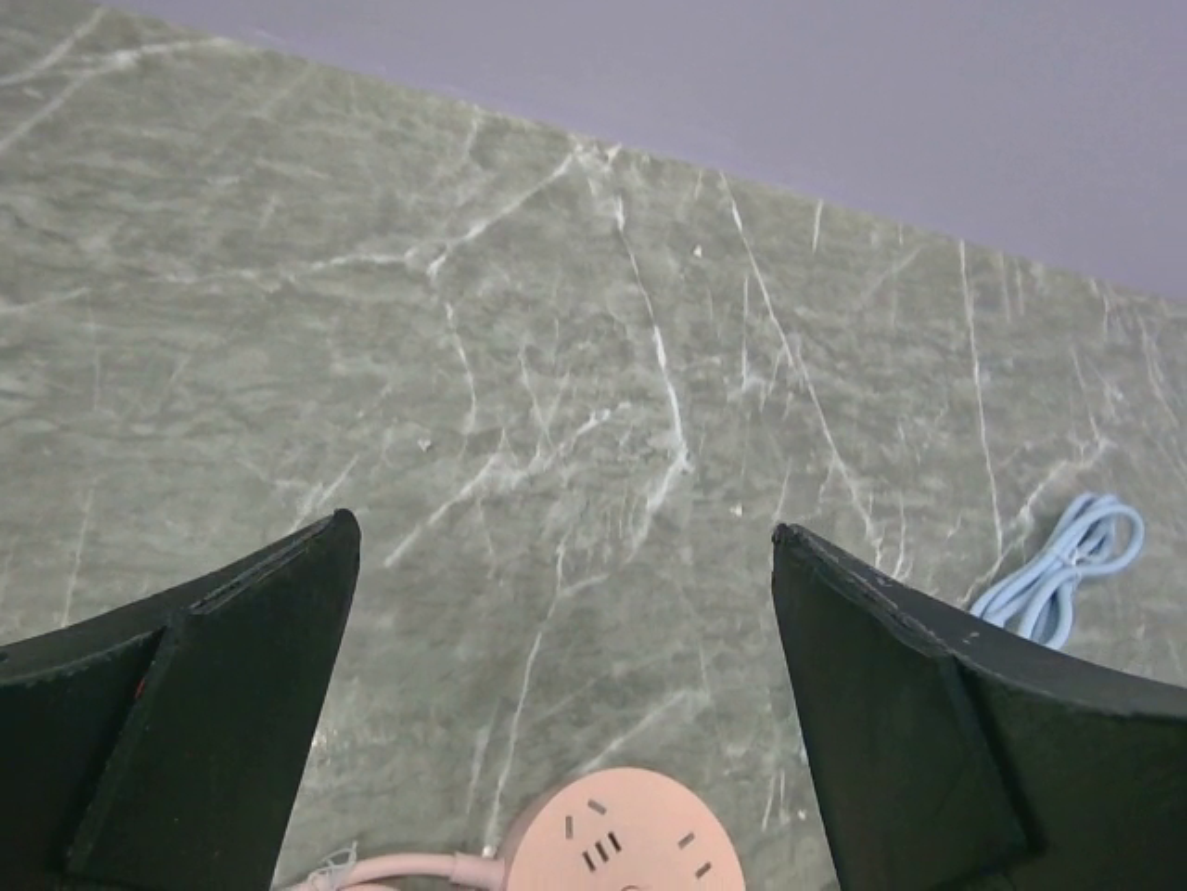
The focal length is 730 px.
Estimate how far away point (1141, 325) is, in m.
0.681
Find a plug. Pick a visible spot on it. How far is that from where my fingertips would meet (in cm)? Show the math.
Where the fingertips would meet: at (562, 536), depth: about 14.9 cm
Plug: at (624, 826), depth: about 28.7 cm
Forward = object depth - fingertip depth = 28.7 - 14.9 = 13.8 cm
Right of the fingertips: about 1.9 cm
Down from the fingertips: about 13.2 cm
Distance = sqrt(forward^2 + right^2 + down^2) = sqrt(13.8^2 + 1.9^2 + 13.2^2) = 19.2 cm
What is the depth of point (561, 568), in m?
0.363
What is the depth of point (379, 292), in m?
0.403
